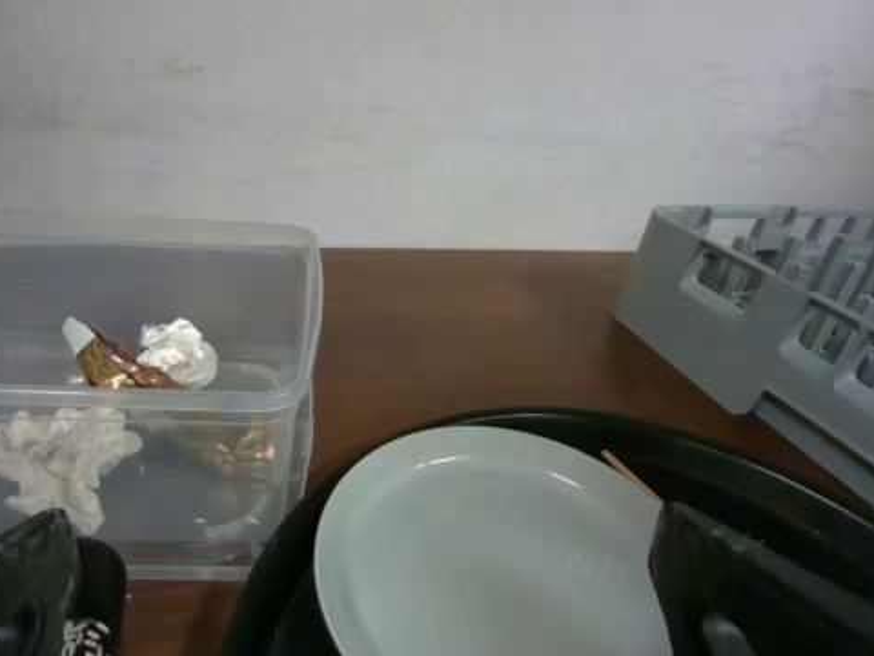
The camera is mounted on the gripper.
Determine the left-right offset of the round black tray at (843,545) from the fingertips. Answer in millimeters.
For the round black tray at (843,545): 259 mm to the right.
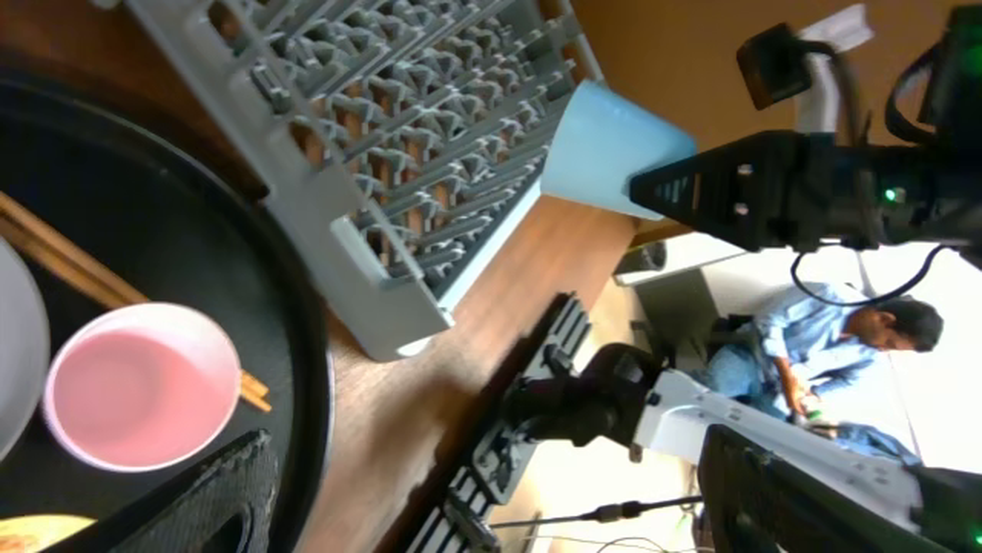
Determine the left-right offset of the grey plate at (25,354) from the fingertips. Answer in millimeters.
For the grey plate at (25,354): 239 mm to the left.
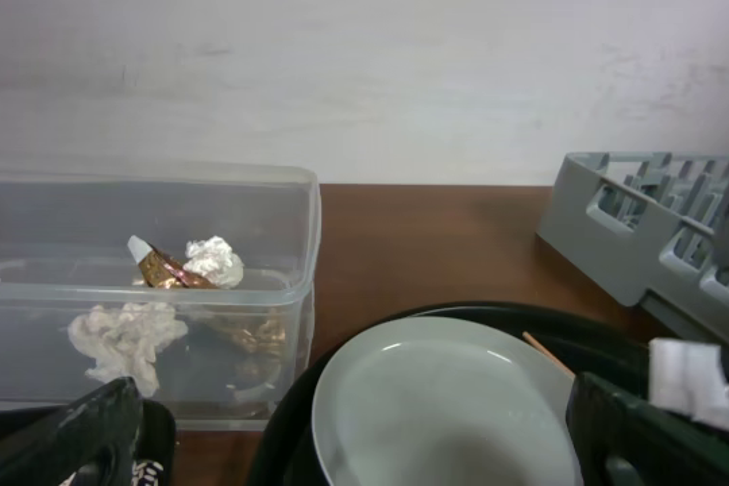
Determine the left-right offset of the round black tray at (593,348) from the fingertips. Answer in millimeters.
For the round black tray at (593,348): 196 mm to the right.
